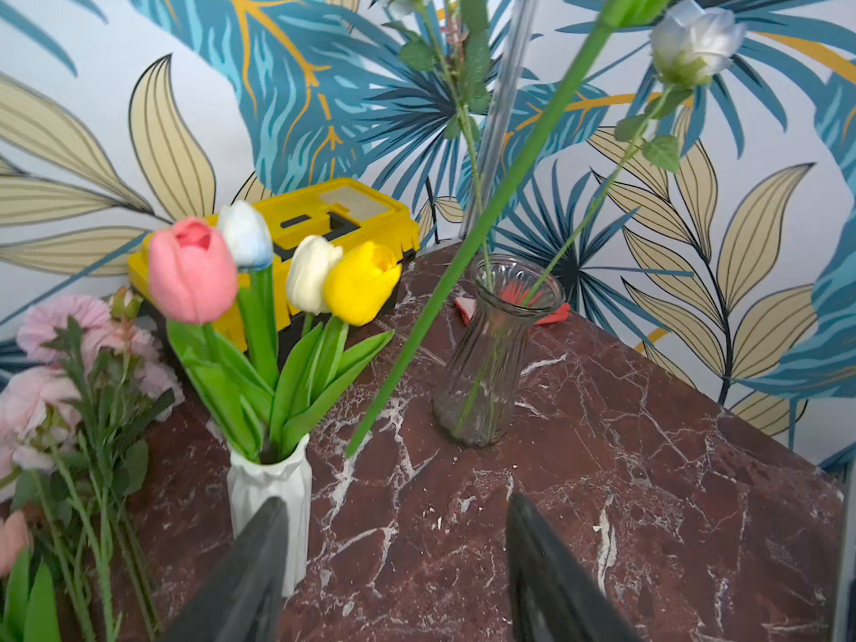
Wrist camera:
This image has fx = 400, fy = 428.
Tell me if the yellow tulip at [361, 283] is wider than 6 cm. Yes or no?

No

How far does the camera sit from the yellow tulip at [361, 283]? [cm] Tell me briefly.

The camera is 21.1 cm from the yellow tulip at [361, 283].

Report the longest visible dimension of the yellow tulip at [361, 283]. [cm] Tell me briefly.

Around 4.4 cm long.

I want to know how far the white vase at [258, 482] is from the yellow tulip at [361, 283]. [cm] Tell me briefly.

It comes to 14.8 cm.

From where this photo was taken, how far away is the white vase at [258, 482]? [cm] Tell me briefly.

Maybe 25.9 cm.

